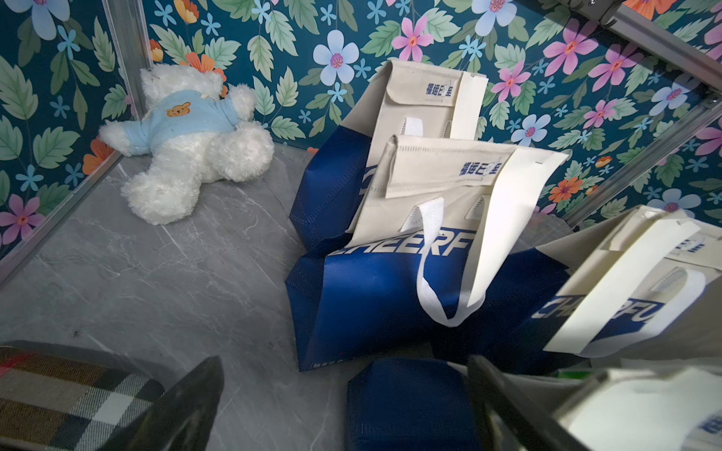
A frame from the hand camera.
> Between saying the white teddy bear @ column 187, row 136 is on the photo's right and saying it is on the photo's left, which is the mistake, the second or the first?
the first
> From the wrist camera's view, if the gripper slides right, is it moving toward or away from the white teddy bear @ column 187, row 136?
away from
